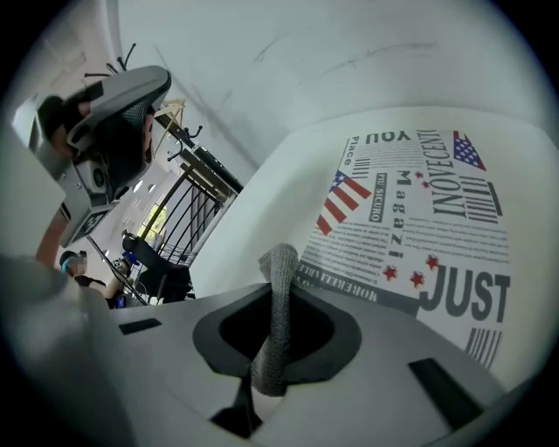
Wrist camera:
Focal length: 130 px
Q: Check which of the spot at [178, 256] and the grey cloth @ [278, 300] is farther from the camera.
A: The spot at [178, 256]
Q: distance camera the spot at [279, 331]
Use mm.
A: About 81 mm
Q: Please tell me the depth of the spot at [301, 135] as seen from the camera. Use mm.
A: About 376 mm
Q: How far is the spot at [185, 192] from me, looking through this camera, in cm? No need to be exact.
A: About 246 cm
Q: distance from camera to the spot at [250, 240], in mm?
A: About 232 mm
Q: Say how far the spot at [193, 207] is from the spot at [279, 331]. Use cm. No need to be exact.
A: About 344 cm
